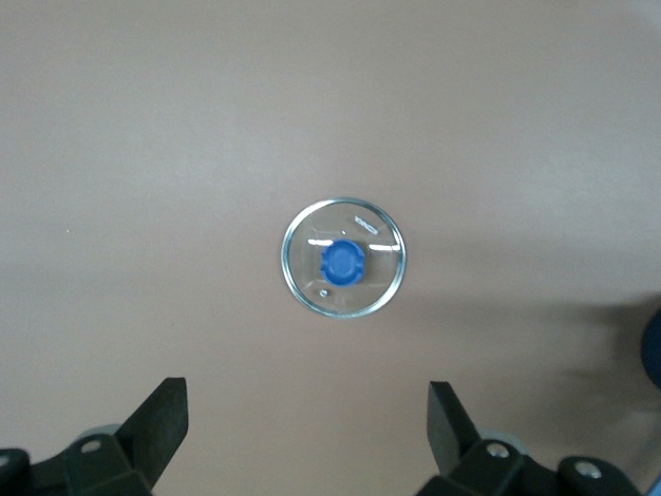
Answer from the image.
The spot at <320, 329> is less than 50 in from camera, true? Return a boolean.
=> true
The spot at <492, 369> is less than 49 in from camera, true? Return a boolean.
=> true
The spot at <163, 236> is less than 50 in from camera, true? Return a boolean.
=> true
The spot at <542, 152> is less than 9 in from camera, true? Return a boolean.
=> false
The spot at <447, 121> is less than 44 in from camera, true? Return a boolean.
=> true
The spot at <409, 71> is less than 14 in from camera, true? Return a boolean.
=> false
